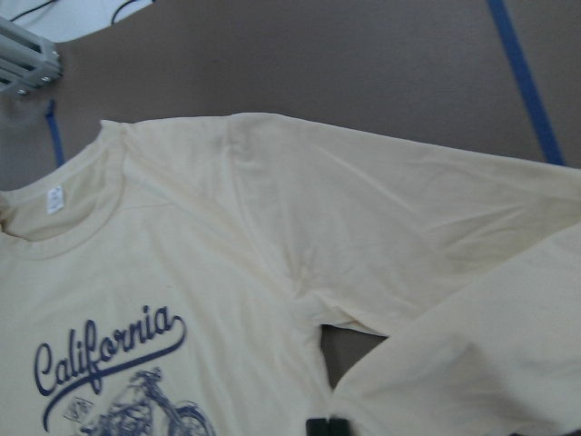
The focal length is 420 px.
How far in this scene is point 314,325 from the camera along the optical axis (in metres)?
0.316

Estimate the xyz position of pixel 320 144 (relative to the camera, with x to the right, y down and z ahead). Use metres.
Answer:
(0.023, -0.056, 0.325)

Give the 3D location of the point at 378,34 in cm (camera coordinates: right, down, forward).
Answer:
(6.5, -13.7, 31.7)

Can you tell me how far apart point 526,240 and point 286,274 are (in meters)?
0.169

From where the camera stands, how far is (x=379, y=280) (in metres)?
0.304

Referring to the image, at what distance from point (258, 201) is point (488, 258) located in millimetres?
174

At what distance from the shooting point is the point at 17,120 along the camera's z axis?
42.9 centimetres

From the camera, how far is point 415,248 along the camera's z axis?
297 mm

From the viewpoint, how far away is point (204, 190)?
354mm

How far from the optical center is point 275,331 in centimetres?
32.4

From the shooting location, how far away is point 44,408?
0.389 m

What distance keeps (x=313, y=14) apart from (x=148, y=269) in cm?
25.3

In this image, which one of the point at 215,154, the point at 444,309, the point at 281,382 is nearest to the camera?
the point at 444,309

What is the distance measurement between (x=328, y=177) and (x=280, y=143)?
49mm

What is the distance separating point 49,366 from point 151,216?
176mm

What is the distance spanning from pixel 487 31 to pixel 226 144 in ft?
0.694

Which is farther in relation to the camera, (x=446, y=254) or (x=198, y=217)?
(x=198, y=217)

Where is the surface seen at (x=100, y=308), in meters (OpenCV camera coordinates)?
(-0.173, 0.083, 0.379)

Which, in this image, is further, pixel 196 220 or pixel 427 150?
pixel 196 220

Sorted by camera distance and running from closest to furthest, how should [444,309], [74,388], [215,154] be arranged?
[444,309] → [215,154] → [74,388]

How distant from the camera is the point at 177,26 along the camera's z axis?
37.5 cm

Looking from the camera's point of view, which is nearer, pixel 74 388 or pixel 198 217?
pixel 198 217

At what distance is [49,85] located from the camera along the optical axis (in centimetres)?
41.5
